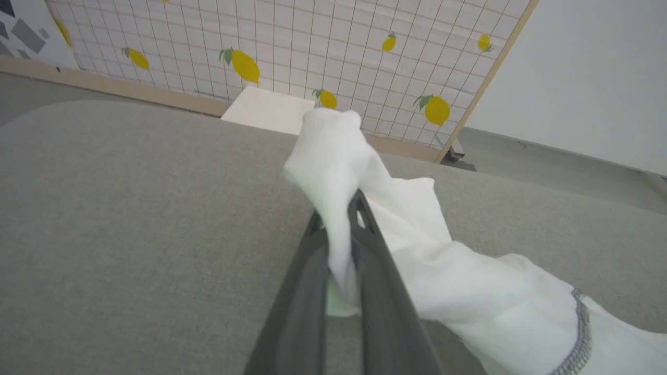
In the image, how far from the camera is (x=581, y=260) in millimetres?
251

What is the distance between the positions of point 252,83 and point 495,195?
2.352 ft

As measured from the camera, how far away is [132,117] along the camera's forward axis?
29.4 cm

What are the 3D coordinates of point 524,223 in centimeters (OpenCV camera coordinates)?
(21.3, 5.2, 27.7)

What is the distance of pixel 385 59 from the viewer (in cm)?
68.4

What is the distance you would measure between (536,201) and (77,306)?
17.88 inches

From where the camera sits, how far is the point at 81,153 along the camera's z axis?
9.32 inches

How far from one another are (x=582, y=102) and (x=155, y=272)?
1309mm

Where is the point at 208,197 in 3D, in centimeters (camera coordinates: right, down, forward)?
(-11.0, 1.7, 22.2)

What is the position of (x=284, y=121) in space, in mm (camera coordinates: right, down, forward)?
(-133, -156, 699)

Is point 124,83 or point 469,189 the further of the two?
point 124,83

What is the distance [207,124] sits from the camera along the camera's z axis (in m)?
0.31

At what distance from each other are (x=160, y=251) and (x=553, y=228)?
39.0 centimetres

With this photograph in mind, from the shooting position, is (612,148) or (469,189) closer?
(469,189)

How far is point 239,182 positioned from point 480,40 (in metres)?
0.70

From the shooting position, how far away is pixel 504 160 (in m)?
1.03

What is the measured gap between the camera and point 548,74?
841 mm

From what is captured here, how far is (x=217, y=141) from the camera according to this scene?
11.16 inches

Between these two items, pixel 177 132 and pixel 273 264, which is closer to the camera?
pixel 273 264

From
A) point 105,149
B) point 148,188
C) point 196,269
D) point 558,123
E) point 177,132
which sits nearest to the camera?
point 196,269

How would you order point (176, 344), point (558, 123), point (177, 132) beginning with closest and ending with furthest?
point (176, 344)
point (177, 132)
point (558, 123)

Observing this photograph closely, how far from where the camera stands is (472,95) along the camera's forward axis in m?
0.73

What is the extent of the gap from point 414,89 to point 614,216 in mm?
532
